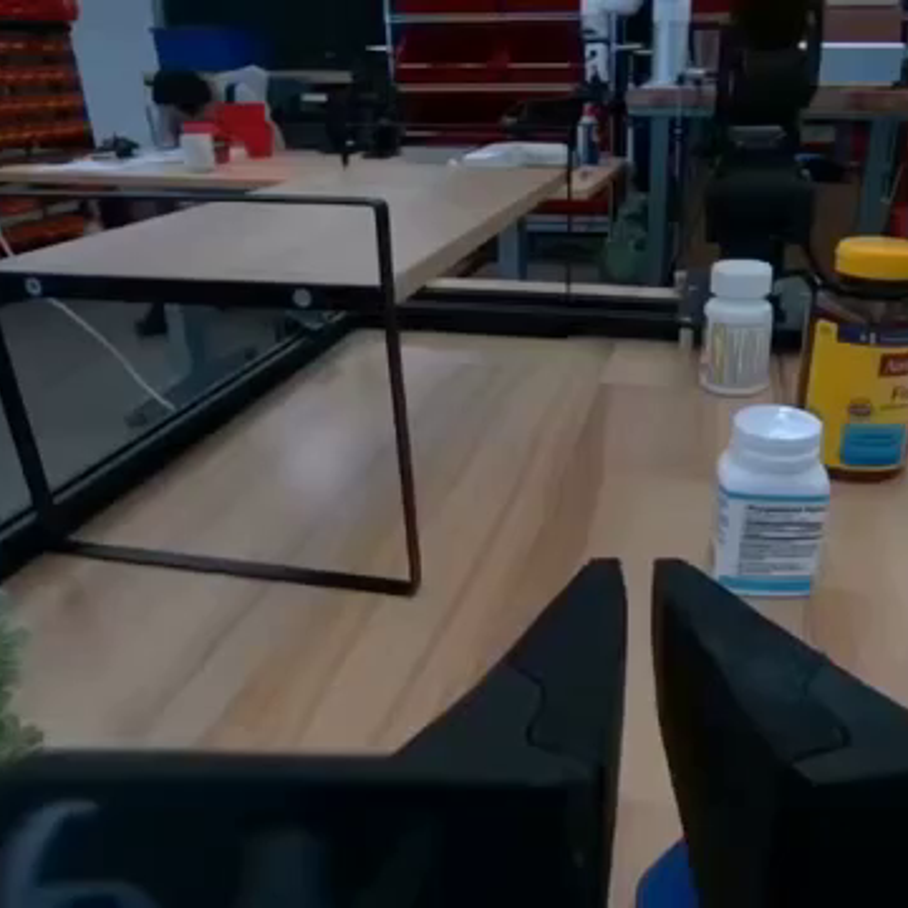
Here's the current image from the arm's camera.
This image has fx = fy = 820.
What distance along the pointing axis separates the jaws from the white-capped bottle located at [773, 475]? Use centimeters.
24.0 centimeters
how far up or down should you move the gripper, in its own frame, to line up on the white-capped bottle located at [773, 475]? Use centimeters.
down by 7.3 centimeters
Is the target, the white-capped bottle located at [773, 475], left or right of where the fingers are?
right
